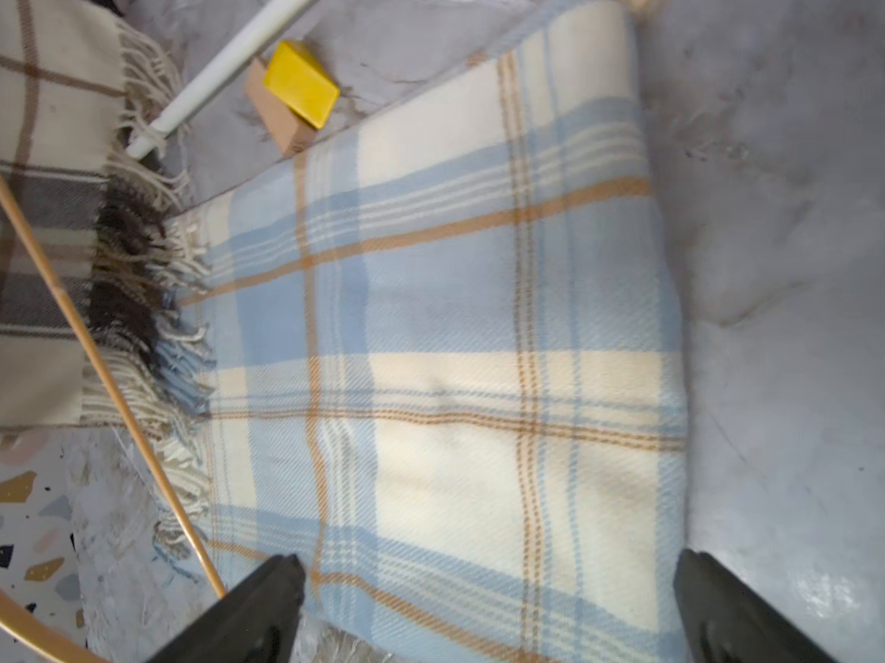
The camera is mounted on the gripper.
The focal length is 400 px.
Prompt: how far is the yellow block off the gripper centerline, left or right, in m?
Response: left 0.129

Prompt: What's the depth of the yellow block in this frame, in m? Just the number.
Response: 0.258

